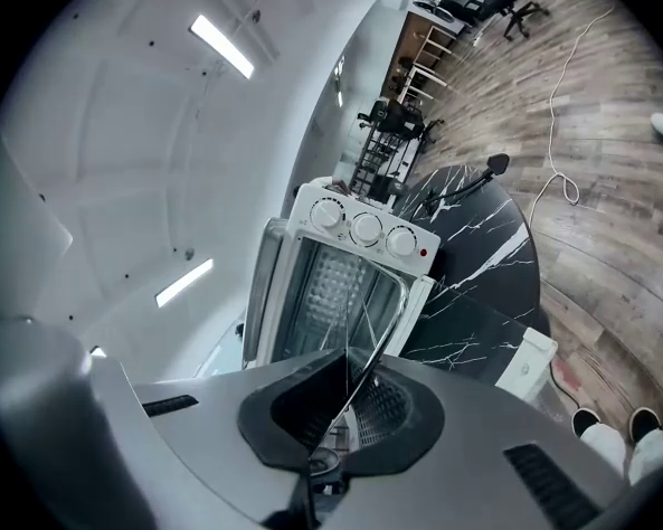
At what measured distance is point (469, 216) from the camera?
22.2 cm

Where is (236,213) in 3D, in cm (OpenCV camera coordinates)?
(-200.0, -108.5, 326.0)

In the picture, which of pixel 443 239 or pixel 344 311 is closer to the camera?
pixel 443 239

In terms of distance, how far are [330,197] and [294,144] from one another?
3.36 meters

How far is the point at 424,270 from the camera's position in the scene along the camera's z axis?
0.26m

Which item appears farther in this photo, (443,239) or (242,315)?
(242,315)

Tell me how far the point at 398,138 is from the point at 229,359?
15.556 ft

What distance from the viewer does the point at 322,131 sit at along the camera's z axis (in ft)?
11.30

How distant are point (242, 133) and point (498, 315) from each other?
3972 mm

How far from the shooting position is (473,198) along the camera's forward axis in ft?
0.72

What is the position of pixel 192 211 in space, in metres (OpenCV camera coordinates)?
(-2.595, -0.986, 2.641)

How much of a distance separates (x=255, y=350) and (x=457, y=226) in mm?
437

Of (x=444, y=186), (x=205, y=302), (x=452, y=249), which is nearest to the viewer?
(x=452, y=249)

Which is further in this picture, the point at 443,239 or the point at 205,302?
the point at 205,302

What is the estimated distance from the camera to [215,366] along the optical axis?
234.1 centimetres

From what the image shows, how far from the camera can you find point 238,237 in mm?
3491

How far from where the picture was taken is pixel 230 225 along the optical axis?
335.8 centimetres

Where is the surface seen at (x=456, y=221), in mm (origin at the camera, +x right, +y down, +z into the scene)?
(223, -79, 253)

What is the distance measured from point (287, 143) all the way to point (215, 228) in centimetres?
231.8

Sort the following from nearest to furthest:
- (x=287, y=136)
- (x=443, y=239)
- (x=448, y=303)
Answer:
(x=448, y=303)
(x=443, y=239)
(x=287, y=136)

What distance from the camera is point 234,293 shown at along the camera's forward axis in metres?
3.70

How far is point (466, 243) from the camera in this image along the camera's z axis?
21.5 centimetres

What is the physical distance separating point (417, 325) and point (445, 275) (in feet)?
0.34
